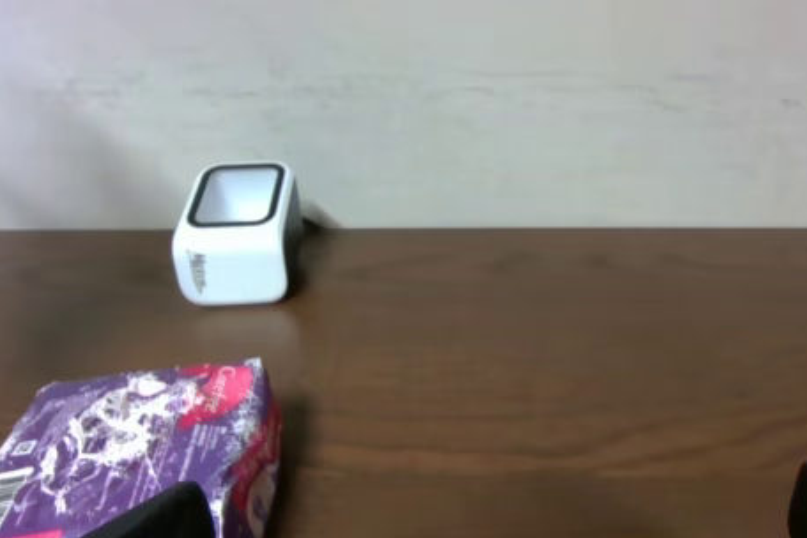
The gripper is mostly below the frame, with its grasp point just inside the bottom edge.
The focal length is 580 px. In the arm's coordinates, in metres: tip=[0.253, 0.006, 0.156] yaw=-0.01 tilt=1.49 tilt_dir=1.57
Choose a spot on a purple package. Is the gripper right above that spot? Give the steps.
Purple package: at (122, 434)
Spot straight below the gripper: below the image
Offset right in the image ≈ -0.175 m
Offset up in the image ≈ 0.139 m
Image right, in the arm's axes = (cos(yaw), sin(yaw)) = (cos(-0.01), sin(-0.01)) = (1.000, -0.010)
Image up, in the arm's axes = (-sin(yaw), cos(yaw)) = (0.010, 1.000)
Move = offset right × image right + offset up × image up = -0.175 × (1.000, -0.010) + 0.139 × (0.010, 1.000) = (-0.174, 0.141) m
Target = tip + move = (0.253, 0.006) + (-0.174, 0.141) = (0.079, 0.147) m
Length of the move = √((-0.174)² + 0.141²) = 0.224 m
Lined up (within 0.02 m)? 0.224 ≥ 0.02, so no
